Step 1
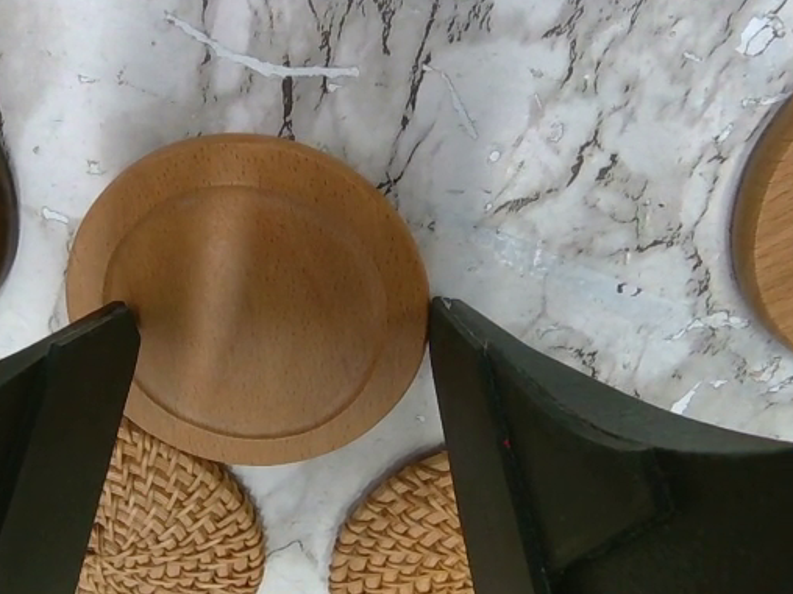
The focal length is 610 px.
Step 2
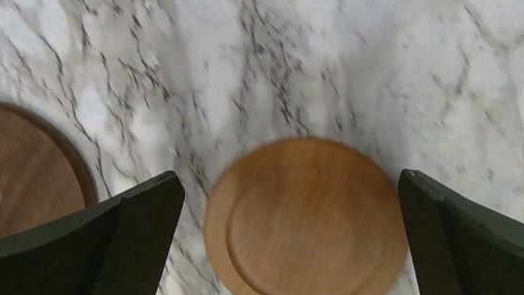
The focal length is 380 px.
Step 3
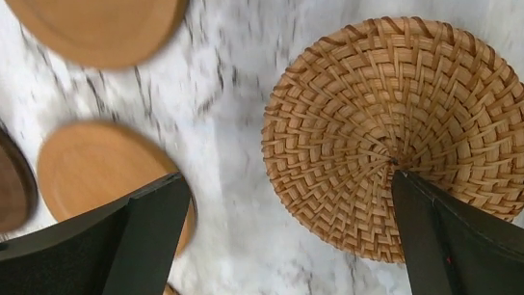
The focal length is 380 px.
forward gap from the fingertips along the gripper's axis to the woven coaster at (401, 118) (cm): 1.4
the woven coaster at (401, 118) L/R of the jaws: right
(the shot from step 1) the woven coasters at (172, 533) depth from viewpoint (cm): 18.0
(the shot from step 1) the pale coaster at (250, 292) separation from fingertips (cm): 1.0
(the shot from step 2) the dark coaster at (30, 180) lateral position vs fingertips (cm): 11.6 to the left
